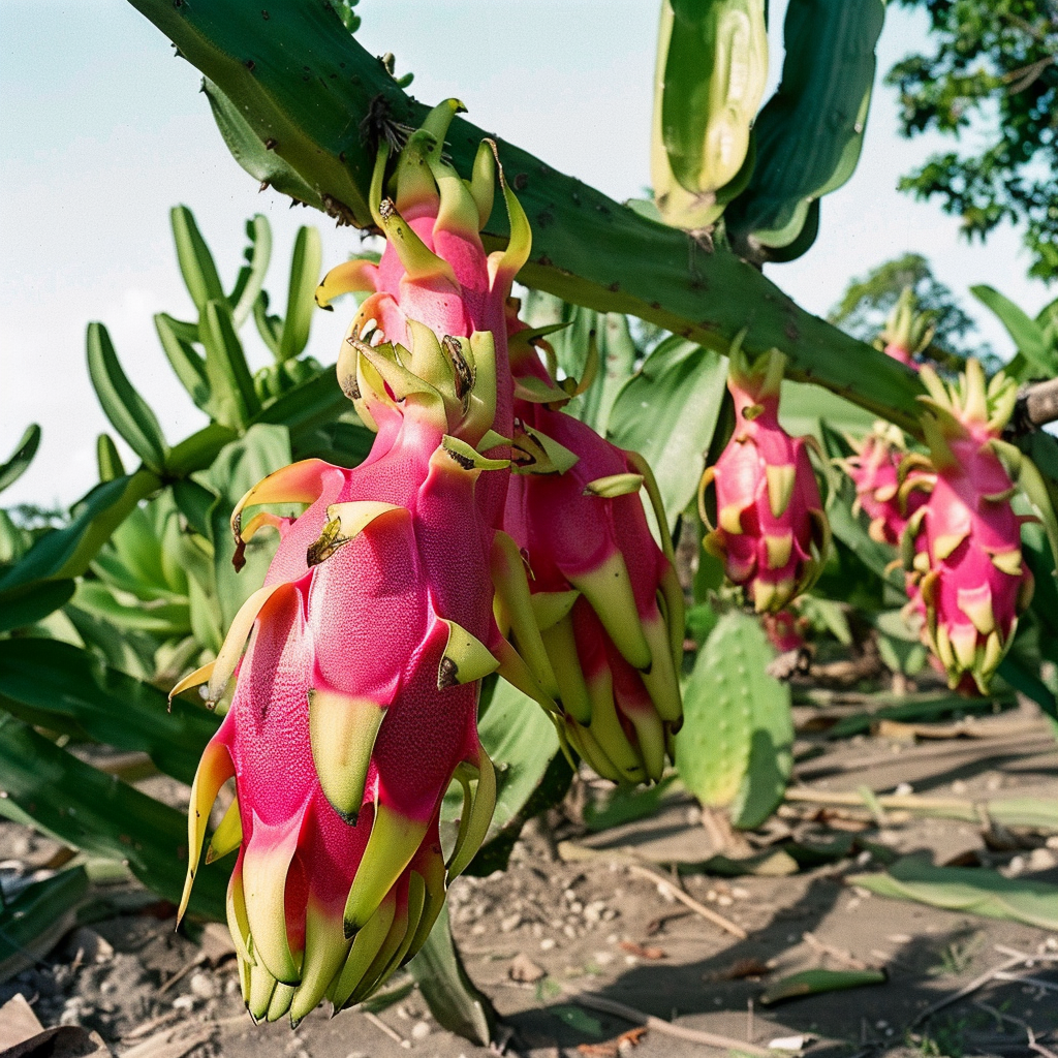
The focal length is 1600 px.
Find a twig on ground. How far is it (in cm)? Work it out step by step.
Pixel: (689, 901)
Endpoints: (629, 864), (746, 936)
Size in the image = sqrt((746 - 629)**2 + (936 - 864)**2) = 137 px
Actual size ~ 8.6 cm
Distance from the camera = focal length * actual size / size in the image = 1600 * 8.6 / 137 = 100.4 cm
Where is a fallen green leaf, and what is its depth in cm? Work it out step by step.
Pixel: (819, 984)
Endpoints: (760, 994), (884, 972)
Size in the image = sqrt((884 - 760)**2 + (994 - 972)**2) = 126 px
Actual size ~ 6.5 cm
Distance from the camera = focal length * actual size / size in the image = 1600 * 6.5 / 126 = 82.5 cm
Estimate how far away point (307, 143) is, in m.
0.47
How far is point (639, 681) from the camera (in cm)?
46.0
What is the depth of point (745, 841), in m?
1.16
